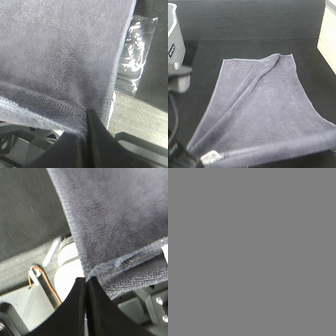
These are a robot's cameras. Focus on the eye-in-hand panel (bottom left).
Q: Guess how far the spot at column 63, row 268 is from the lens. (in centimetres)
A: The spot at column 63, row 268 is at a depth of 47.6 centimetres.
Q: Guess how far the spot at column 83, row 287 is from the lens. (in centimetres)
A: The spot at column 83, row 287 is at a depth of 10.1 centimetres.
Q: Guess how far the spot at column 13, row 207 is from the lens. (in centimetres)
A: The spot at column 13, row 207 is at a depth of 25.4 centimetres.
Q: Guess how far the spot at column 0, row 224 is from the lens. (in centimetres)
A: The spot at column 0, row 224 is at a depth of 26.2 centimetres.
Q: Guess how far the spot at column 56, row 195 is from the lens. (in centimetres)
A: The spot at column 56, row 195 is at a depth of 25.2 centimetres.
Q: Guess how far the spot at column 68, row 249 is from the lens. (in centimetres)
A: The spot at column 68, row 249 is at a depth of 65.2 centimetres.
